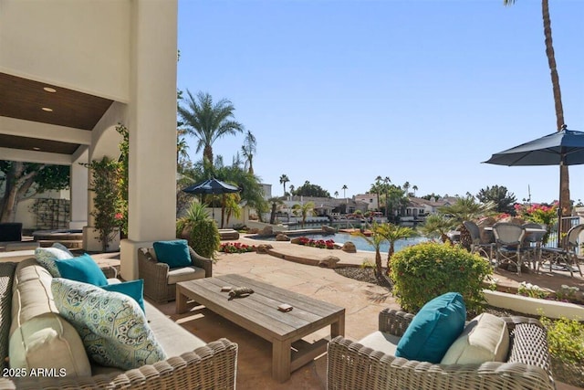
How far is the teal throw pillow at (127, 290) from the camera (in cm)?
215.9
